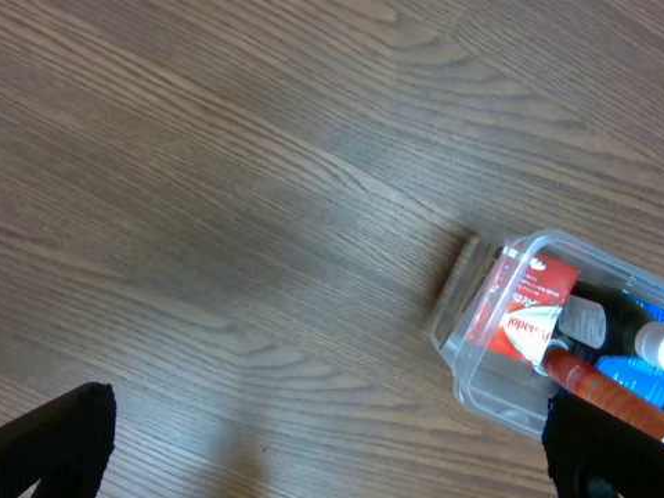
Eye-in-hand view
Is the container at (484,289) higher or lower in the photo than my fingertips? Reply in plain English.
The container at (484,289) is higher in the photo.
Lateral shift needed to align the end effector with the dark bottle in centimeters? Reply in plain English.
My estimate is 20.7 cm to the right.
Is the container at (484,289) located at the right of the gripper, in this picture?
yep
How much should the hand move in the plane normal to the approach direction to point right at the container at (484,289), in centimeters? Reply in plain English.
Move 11.1 cm to the right and 9.3 cm down.
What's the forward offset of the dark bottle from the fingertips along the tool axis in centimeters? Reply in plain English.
Approximately 20.7 cm.
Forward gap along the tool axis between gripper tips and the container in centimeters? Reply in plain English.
About 20.4 cm, forward only.
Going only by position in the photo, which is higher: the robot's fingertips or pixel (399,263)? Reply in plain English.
Pixel (399,263) is higher in the photo.
